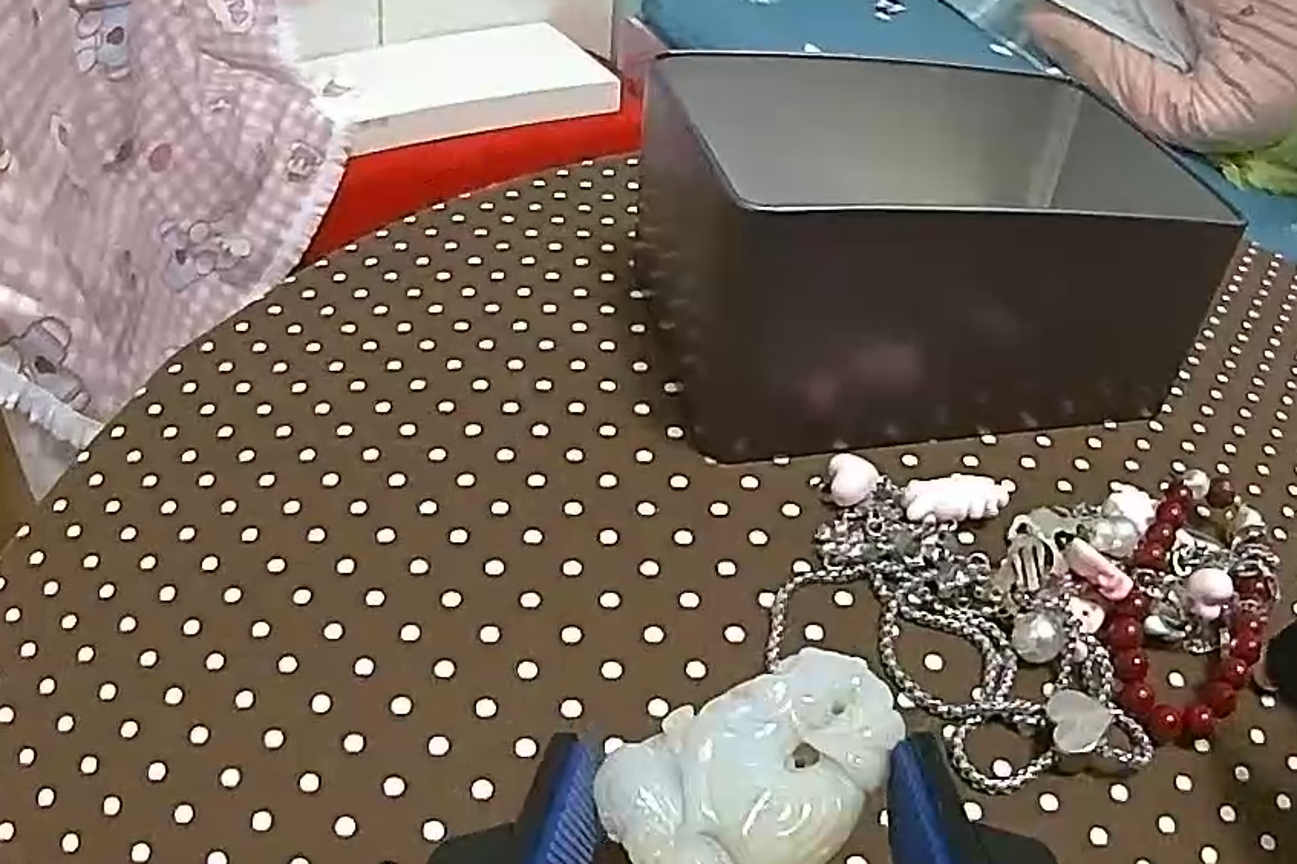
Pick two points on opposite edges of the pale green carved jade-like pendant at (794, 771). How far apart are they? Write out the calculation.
Real size ~ 4.1 cm
Edge pixels: (630, 862), (898, 714)
Size in the image = sqrt((898 - 630)**2 + (862 - 714)**2) = 306 px
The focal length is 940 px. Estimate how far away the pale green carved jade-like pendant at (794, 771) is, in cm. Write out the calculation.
Depth = focal length * real size / size in the image = 940 * 4.1 / 306 = 12.6 cm
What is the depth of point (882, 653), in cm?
19.1
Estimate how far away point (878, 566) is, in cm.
20.4
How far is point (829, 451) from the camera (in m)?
0.23
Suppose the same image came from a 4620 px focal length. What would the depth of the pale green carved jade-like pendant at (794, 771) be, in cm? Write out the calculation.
Depth = focal length * real size / size in the image = 4620 * 4.1 / 306 = 61.9 cm
